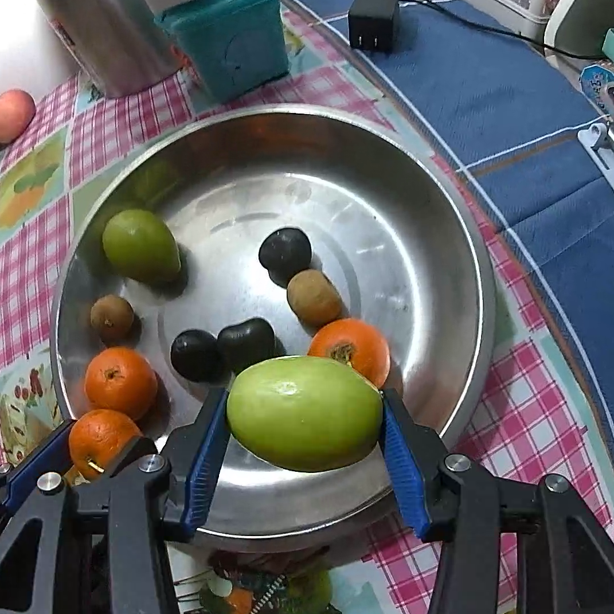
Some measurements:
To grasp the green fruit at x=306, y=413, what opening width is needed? 0.049 metres
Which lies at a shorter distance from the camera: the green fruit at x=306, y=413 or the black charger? The green fruit
